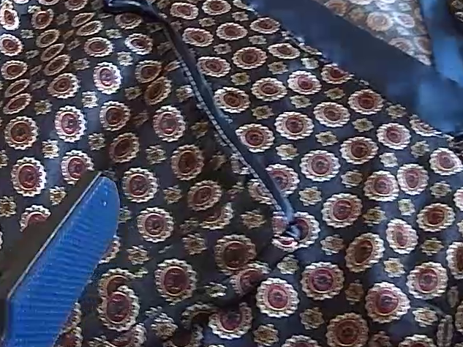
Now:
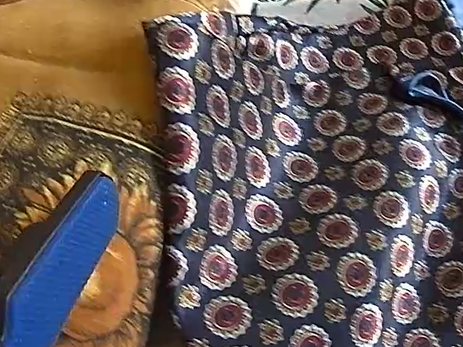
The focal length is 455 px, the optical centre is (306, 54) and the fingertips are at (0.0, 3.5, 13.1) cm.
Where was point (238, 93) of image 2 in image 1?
out of view
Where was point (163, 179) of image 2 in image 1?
out of view
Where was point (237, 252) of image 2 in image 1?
out of view
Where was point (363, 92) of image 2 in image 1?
[79, 12]
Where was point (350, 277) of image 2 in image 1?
[14, 133]
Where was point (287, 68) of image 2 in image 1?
[21, 2]
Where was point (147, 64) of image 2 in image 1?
out of view
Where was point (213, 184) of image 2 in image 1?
out of view
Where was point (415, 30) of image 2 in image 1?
out of view
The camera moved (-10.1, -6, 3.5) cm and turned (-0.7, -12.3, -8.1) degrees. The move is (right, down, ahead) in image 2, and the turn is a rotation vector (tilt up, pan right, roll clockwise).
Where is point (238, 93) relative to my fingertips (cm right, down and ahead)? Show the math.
Match in image 1: out of view, so can't triangulate
Depth ≈ 17.4 cm
Right of the camera = (x - centre x) × depth / focal length = (238 - 306) × 17.4 / 455 = -2.6 cm
Down from the camera = (y - centre y) × depth / focal length = (93 - 54) × 17.4 / 455 = 1.5 cm
Offset = (right, down, depth) - fingertips = (-2.6, 1.5, 17.4) - (0.0, 3.5, 13.1) = (-2.6, -2.0, 4.3) cm
Between the fingers? no
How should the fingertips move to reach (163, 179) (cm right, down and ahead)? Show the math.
Match in image 1: out of view, so can't triangulate
Depth ≈ 13.2 cm
Right of the camera ≈ -4.4 cm
Down from the camera ≈ 3.9 cm
Offset = (right, down, depth) - fingertips = (-4.4, 3.9, 13.2) - (0.0, 3.5, 13.1) = (-4.4, 0.4, 0.1) cm
Between the fingers? maybe
